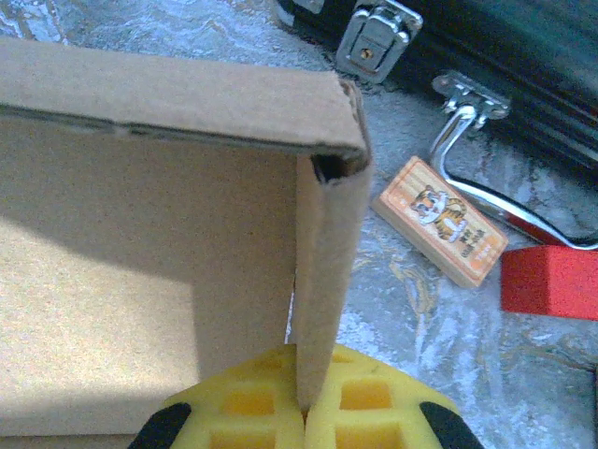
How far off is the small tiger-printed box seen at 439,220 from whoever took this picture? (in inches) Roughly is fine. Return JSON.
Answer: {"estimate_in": 6}
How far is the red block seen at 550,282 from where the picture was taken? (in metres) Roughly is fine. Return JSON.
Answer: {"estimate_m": 0.15}
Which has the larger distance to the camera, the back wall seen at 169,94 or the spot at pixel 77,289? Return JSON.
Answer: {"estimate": "spot at pixel 77,289"}
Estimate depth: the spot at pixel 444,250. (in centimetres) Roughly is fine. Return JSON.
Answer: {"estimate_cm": 16}
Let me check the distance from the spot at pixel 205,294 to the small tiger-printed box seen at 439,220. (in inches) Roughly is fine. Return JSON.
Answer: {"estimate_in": 4}
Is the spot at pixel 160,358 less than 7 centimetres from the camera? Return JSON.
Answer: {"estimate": false}
